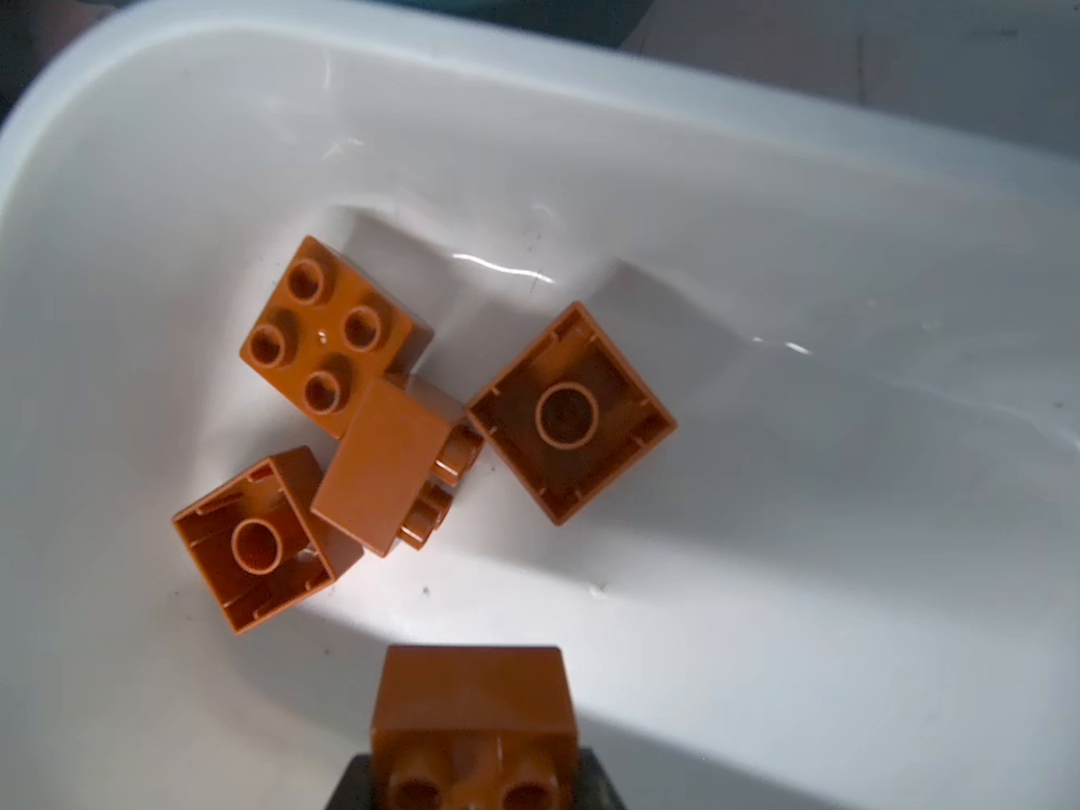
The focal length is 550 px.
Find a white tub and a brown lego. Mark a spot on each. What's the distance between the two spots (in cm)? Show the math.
White tub: at (886, 618), depth ≈ 13.2 cm
Brown lego: at (568, 415), depth ≈ 11.9 cm
Offset across the image ≈ 9.0 cm
Depth offset = 13.2 - 11.9 = 1.3 cm
Total distance = sqrt(offset across the image^2 + depth offset^2) = sqrt(9.0^2 + 1.3^2) = 9.1 cm
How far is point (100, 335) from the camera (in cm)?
10.9
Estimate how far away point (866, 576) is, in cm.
13.1
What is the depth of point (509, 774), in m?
0.080
